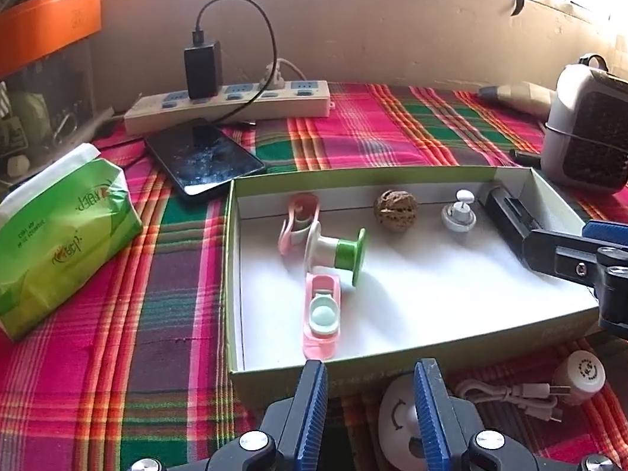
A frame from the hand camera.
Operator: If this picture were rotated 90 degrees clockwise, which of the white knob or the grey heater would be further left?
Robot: The white knob
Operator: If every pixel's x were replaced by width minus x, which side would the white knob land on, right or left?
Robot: Left
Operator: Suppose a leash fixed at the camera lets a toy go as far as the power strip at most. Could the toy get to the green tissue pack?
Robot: Yes
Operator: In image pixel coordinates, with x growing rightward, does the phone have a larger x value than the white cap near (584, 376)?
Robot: No
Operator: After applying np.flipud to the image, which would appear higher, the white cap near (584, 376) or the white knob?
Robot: The white cap
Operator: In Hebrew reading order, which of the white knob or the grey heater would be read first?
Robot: The grey heater
